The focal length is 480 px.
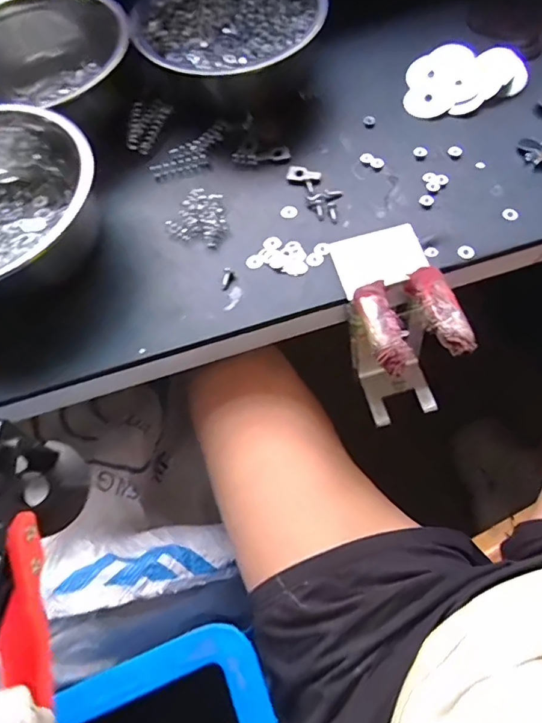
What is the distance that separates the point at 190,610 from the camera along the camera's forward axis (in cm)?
55.7

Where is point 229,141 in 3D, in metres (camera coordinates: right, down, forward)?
(-0.040, -0.220, 0.474)

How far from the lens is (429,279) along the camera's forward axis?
1.177 ft

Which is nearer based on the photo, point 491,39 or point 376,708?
point 376,708

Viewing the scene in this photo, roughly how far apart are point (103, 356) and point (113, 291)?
6.2 cm

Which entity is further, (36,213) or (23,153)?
(36,213)

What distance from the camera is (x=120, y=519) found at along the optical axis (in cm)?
51.7

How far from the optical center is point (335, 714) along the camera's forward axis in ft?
1.217

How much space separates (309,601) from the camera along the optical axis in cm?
39.3

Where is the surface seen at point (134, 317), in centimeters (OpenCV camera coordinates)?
(-11.8, -4.0, 43.8)

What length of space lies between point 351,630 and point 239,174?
1.352 feet

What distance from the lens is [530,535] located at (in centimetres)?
44.5

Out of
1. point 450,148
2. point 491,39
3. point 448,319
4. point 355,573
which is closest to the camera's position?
point 448,319

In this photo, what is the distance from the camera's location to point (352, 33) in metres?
0.493

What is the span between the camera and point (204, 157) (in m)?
0.472

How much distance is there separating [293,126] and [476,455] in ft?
1.916

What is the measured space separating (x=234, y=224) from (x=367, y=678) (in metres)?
0.388

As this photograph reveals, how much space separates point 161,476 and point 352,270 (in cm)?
36.3

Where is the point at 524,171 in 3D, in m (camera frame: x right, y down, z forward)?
(0.239, -0.180, 0.420)

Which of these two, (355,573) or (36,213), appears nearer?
(355,573)

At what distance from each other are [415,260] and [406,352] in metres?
0.099

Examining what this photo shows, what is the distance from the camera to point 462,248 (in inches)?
15.60

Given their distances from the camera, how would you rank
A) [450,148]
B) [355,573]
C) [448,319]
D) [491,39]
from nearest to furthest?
[448,319]
[355,573]
[450,148]
[491,39]
